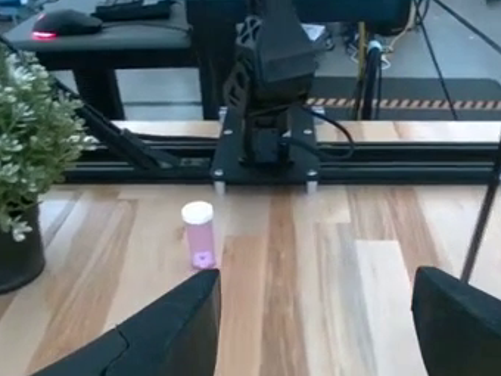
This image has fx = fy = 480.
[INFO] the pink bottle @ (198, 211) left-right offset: Left: 3.1in
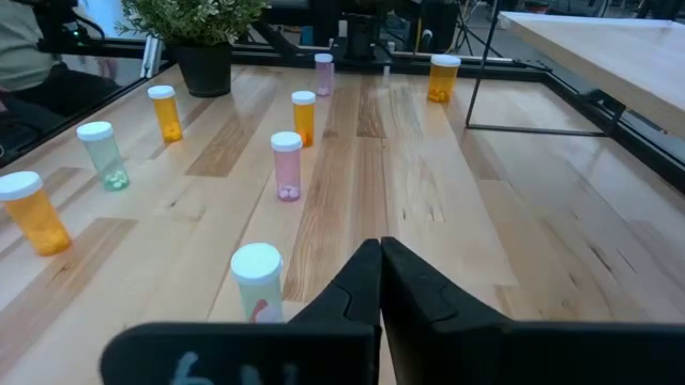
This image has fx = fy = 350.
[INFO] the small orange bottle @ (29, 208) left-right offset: Left: 9.1in
